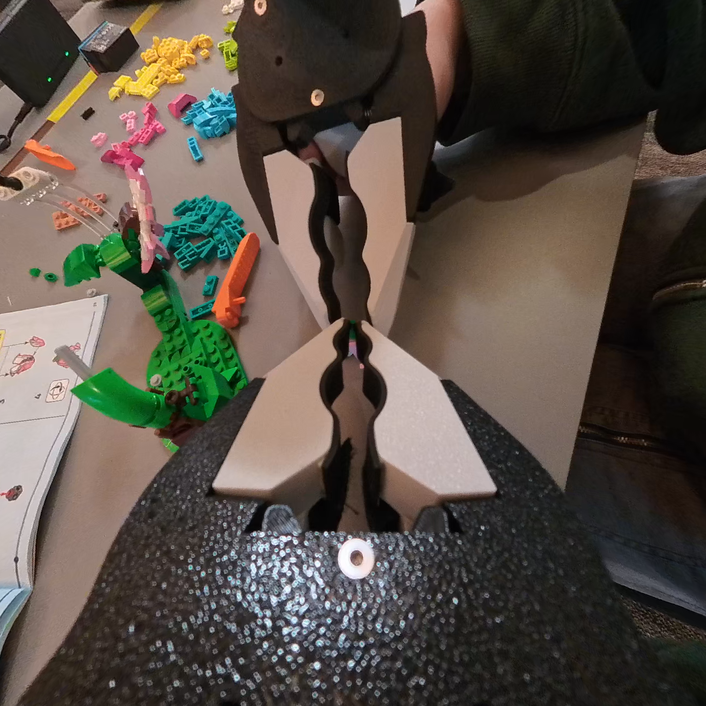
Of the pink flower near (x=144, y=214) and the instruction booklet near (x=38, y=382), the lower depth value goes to the pink flower.
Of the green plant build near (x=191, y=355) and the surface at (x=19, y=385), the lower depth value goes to the green plant build near (x=191, y=355).
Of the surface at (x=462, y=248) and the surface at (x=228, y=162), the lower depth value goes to the surface at (x=462, y=248).
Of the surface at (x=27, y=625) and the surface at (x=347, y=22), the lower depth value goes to the surface at (x=347, y=22).
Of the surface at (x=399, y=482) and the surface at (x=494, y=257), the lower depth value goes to the surface at (x=399, y=482).
